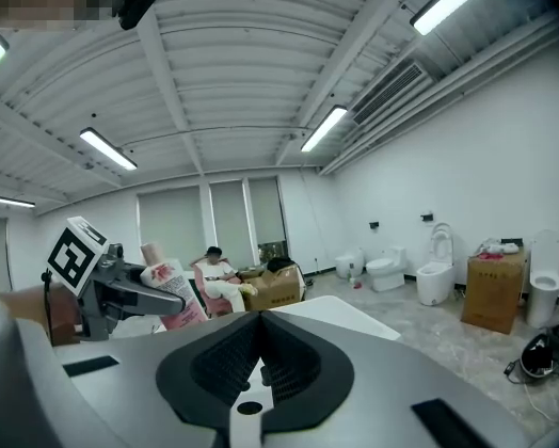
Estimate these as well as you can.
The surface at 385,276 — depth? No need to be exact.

Depth: 2.3 metres.

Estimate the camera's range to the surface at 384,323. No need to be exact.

Around 1.5 metres.

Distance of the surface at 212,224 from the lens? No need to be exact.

3.2 metres.

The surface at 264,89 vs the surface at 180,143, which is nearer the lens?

Pretty sure it's the surface at 264,89.

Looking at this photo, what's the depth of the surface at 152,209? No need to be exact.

Roughly 2.9 metres from the viewpoint.

